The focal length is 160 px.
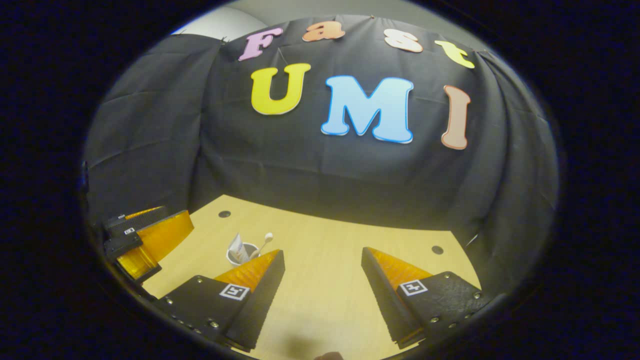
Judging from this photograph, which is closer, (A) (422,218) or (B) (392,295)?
(B) (392,295)

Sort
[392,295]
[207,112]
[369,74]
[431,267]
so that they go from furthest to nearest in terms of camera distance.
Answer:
[207,112] > [369,74] > [431,267] > [392,295]

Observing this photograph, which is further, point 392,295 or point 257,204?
point 257,204

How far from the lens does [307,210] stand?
0.761 m

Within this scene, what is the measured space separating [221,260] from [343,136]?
0.660 metres

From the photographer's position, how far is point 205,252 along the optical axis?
357 mm

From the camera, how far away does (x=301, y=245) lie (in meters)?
0.471

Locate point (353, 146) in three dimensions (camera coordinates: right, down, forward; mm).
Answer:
(128, -172, 612)

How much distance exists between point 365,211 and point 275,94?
2.499ft

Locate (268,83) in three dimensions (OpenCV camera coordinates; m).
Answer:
(-0.267, -0.584, 0.630)

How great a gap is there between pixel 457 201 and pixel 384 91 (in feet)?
2.068

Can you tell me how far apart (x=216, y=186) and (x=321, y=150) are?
755 millimetres

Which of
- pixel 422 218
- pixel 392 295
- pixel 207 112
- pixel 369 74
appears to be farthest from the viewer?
pixel 207 112

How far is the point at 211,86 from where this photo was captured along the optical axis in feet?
2.222

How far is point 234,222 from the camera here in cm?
53.2

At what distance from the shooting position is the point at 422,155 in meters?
0.530

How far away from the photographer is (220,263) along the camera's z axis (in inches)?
13.14

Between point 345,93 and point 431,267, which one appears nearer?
point 431,267

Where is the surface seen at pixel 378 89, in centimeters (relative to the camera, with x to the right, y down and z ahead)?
(23.5, -44.1, 51.5)

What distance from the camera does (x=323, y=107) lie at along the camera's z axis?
0.611 metres

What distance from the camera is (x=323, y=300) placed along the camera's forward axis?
28.0cm

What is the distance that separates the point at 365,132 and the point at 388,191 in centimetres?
29.0

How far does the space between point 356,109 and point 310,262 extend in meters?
0.642
